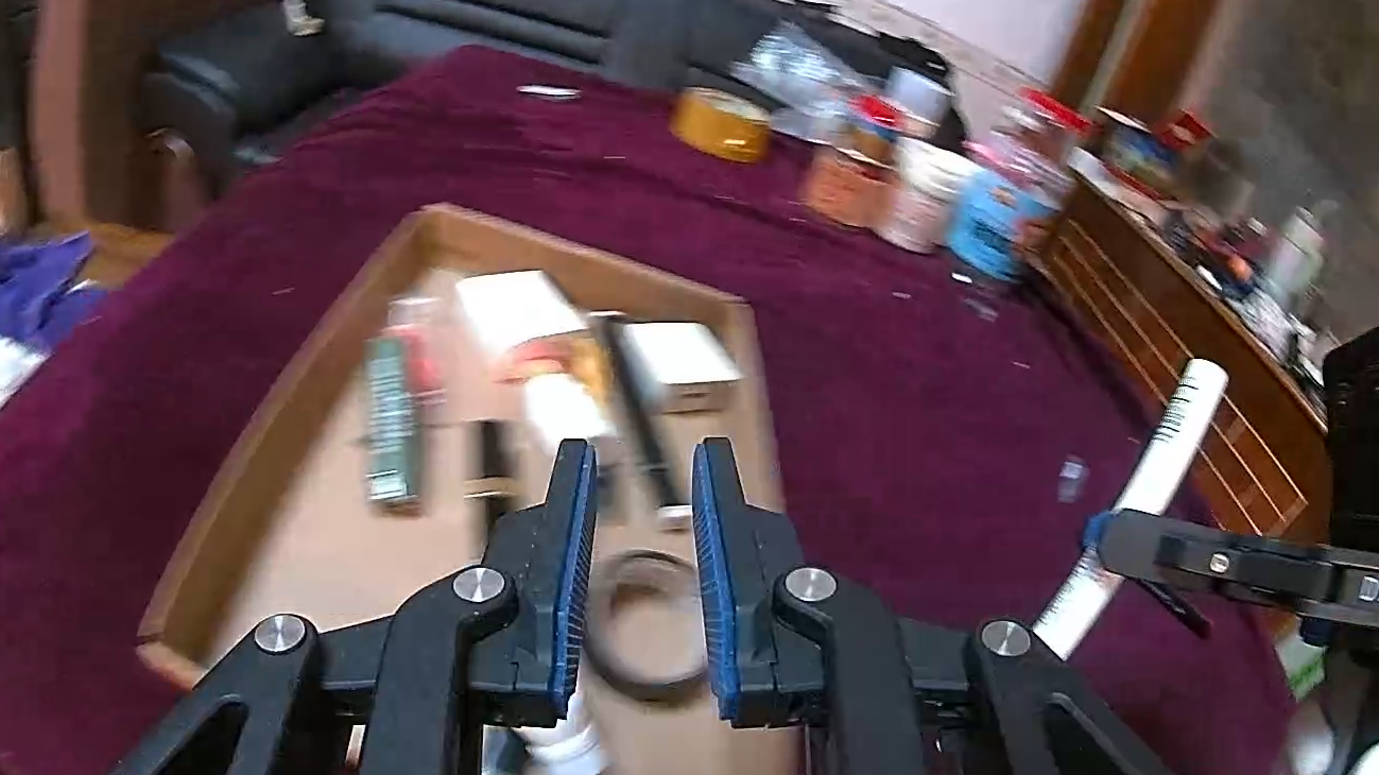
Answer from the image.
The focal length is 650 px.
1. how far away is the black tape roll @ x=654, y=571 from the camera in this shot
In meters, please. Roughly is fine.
0.25 meters or so.
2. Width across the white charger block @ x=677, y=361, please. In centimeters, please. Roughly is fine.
Best guess: 6 centimeters.
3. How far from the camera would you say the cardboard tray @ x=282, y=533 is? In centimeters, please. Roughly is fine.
I'd estimate 21 centimeters.
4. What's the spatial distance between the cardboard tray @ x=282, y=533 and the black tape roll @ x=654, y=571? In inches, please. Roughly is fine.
My estimate is 6 inches.
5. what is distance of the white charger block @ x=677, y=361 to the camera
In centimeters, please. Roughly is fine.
About 34 centimeters from the camera.
